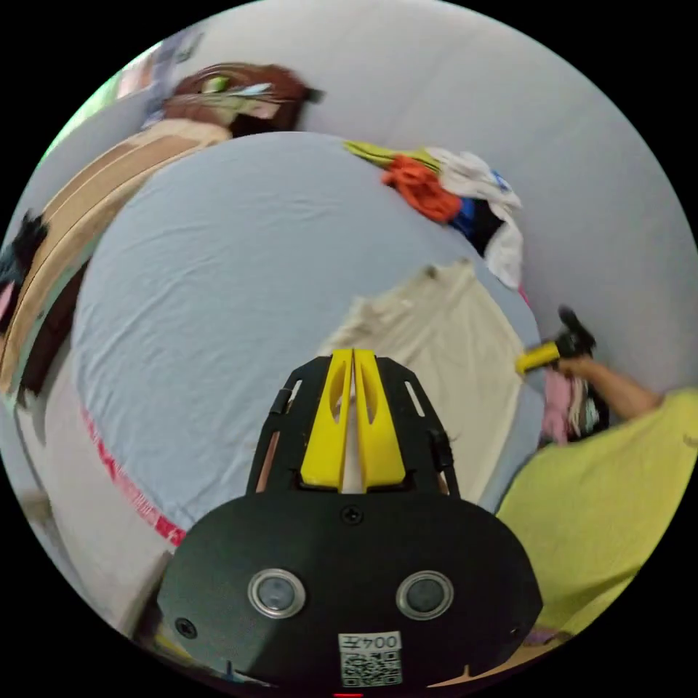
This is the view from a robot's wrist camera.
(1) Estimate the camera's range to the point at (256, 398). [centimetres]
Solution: 23.6 cm
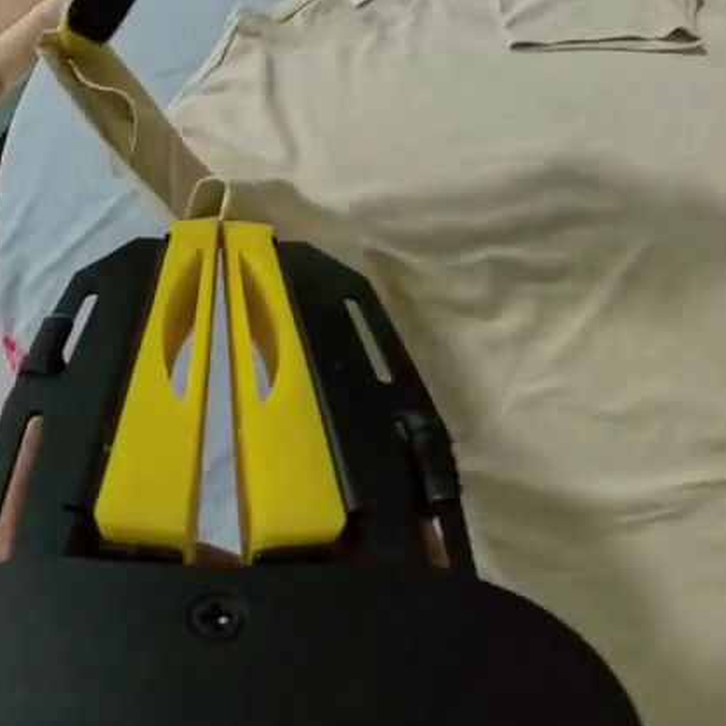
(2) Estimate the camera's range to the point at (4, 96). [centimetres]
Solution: 107.9 cm
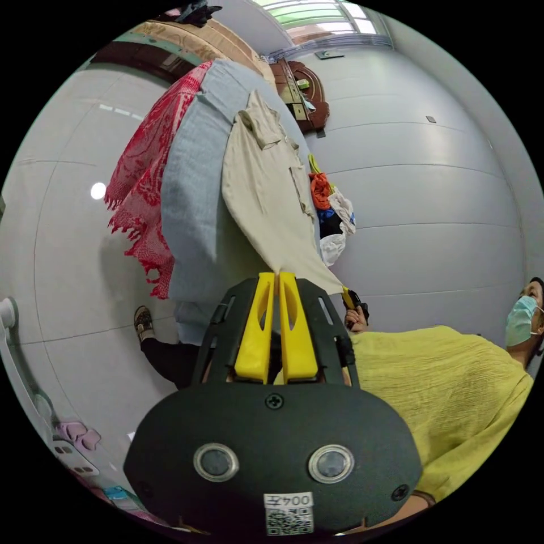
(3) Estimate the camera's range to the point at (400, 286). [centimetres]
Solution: 116.7 cm
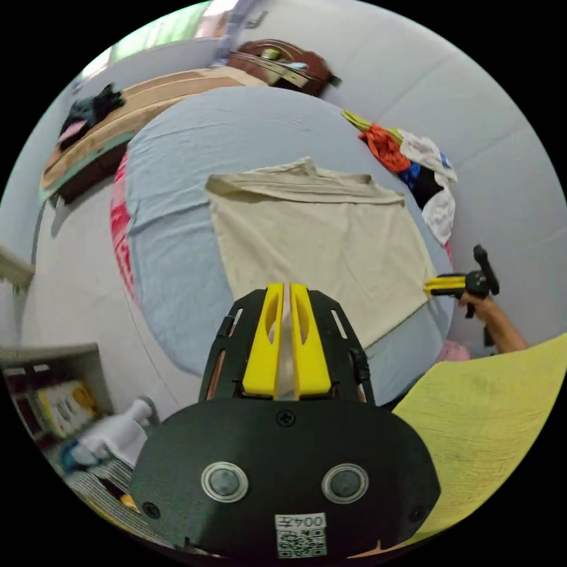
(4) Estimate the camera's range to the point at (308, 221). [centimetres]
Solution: 31.7 cm
